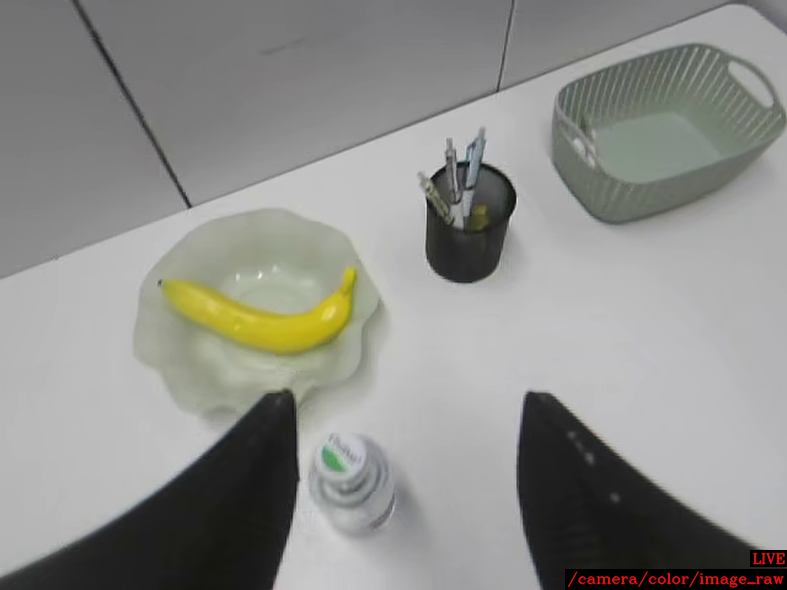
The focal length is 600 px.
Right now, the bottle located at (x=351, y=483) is 11 inches from the gripper tips.
